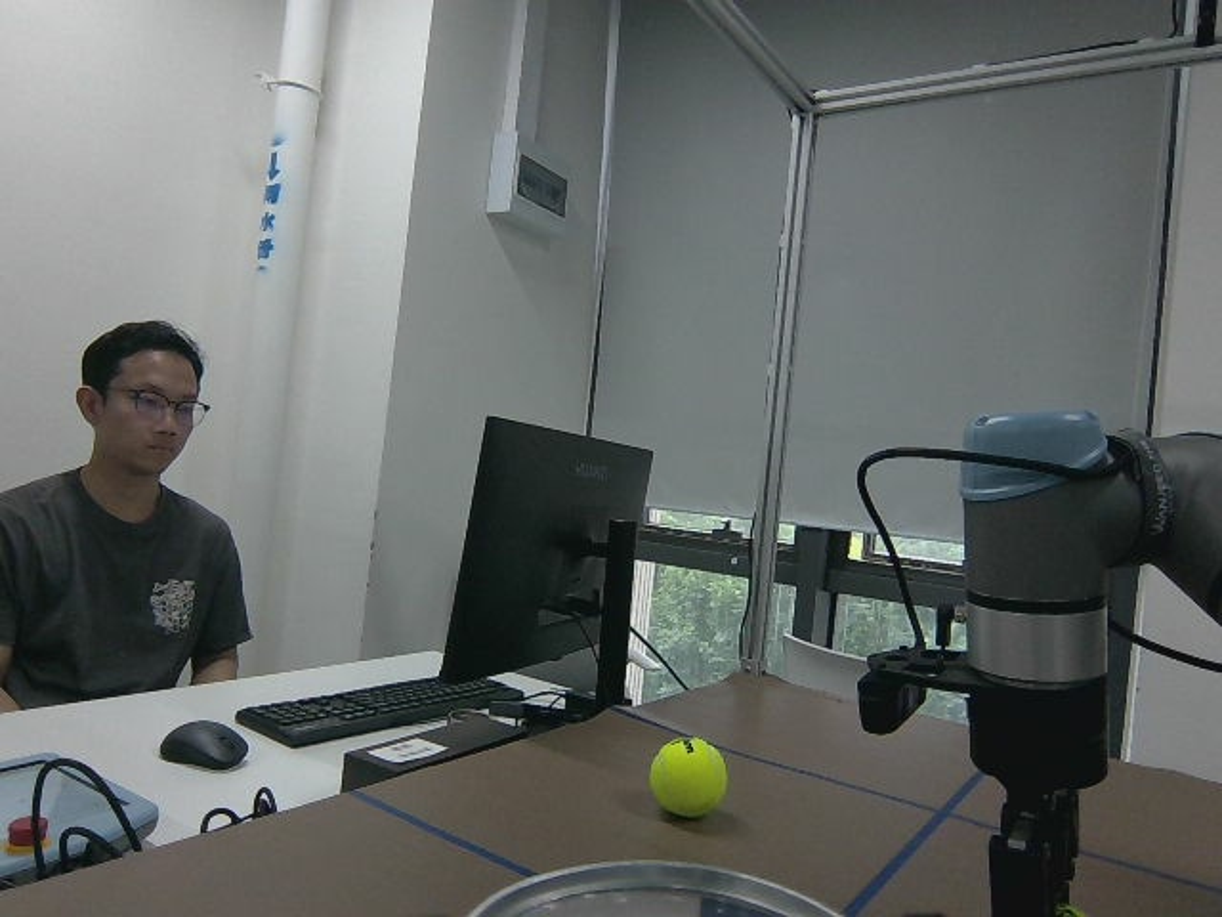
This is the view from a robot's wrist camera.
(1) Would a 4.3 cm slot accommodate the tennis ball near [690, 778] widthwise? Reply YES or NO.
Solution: NO
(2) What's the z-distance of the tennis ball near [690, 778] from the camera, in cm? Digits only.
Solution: 76.3
